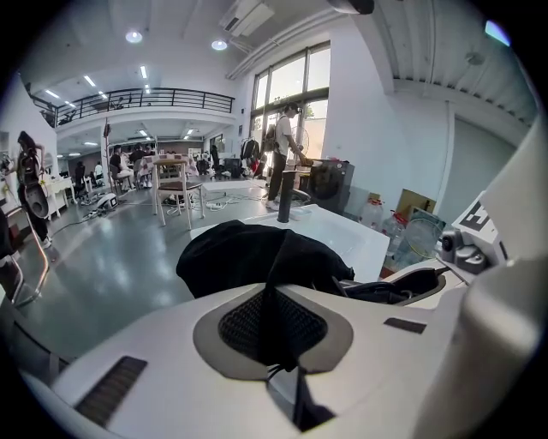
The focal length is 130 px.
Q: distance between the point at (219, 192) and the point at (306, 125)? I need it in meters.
2.82 m
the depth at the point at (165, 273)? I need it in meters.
0.71 m
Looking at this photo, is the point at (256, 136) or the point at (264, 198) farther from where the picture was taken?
The point at (256, 136)
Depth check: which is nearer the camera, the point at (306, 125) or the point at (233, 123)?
The point at (306, 125)
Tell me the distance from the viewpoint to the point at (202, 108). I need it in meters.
3.91 m
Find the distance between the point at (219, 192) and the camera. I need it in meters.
2.56 m
